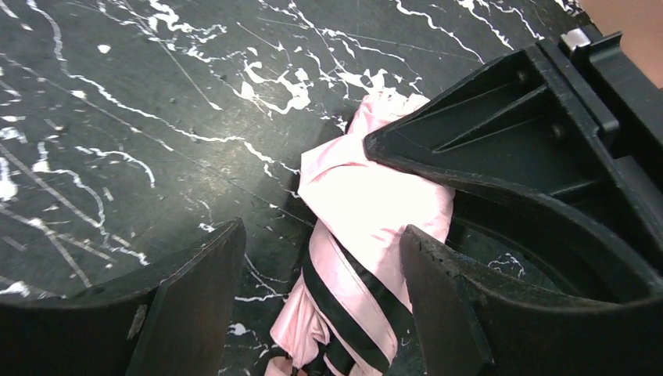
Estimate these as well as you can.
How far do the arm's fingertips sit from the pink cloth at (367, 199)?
2.5 centimetres
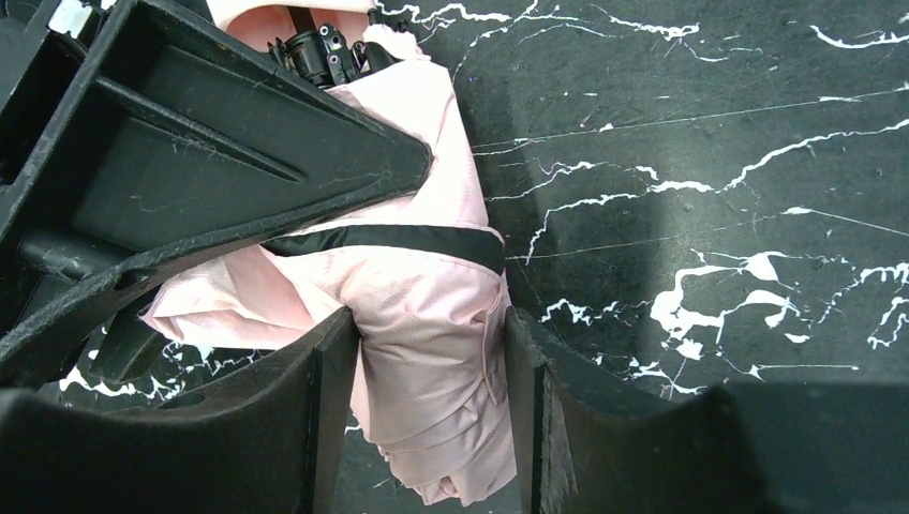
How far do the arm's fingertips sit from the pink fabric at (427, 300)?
2.6 centimetres
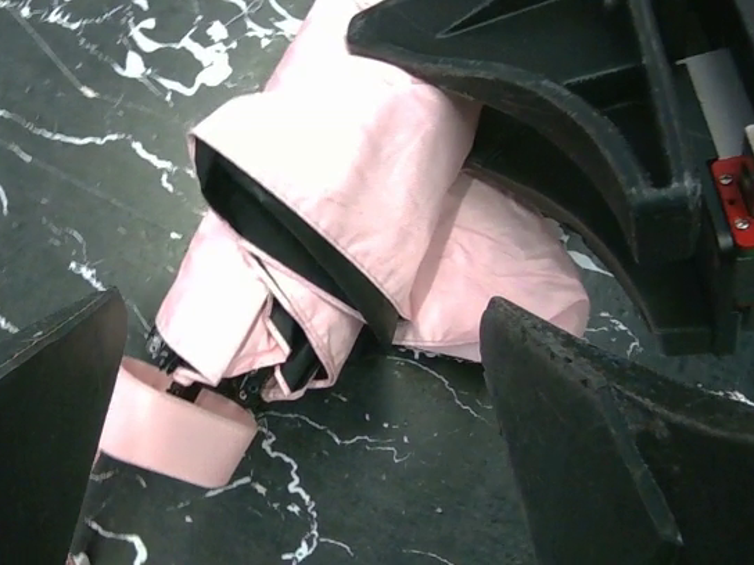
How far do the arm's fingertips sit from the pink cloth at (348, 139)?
4.5 centimetres
